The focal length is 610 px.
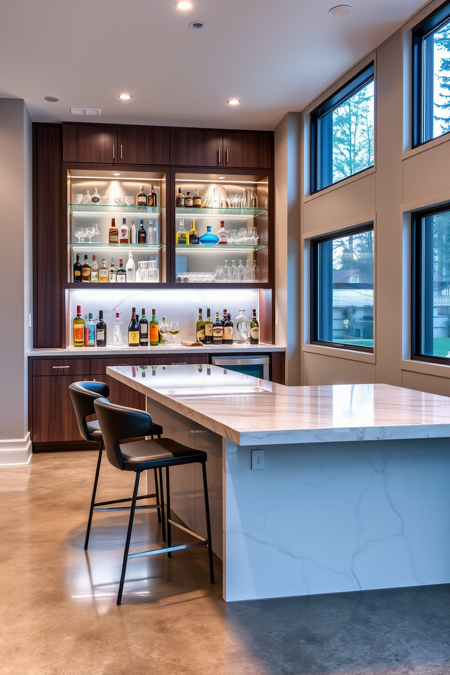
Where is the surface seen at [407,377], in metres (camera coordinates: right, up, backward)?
(1.16, -0.26, -3.87)

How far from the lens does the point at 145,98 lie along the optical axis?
513cm

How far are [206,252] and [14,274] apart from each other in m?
1.96

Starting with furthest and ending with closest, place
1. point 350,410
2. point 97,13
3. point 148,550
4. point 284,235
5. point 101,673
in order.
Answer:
point 284,235 → point 97,13 → point 148,550 → point 350,410 → point 101,673

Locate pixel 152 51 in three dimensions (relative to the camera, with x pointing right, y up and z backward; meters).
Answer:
(-0.50, 1.98, -4.23)

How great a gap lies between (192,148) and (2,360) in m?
2.67

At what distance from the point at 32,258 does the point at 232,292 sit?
202cm

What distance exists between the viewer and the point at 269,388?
3.20m

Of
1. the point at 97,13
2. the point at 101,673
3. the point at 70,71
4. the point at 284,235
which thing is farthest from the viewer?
the point at 284,235

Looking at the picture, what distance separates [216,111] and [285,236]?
50.6 inches

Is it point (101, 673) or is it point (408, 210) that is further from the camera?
point (408, 210)

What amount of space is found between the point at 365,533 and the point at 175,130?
4.48 m

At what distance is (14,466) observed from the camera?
508 cm

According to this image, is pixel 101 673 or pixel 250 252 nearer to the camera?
pixel 101 673

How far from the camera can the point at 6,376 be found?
521 cm

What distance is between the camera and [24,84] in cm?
483

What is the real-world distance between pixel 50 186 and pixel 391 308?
3481 millimetres

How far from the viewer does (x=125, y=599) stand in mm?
2548

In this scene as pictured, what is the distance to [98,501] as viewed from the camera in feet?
13.0

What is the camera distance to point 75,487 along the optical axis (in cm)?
435

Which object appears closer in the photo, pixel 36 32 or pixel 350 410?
pixel 350 410

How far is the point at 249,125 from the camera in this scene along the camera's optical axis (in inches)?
232

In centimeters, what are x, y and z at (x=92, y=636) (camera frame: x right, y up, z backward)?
(-49, -110, -224)
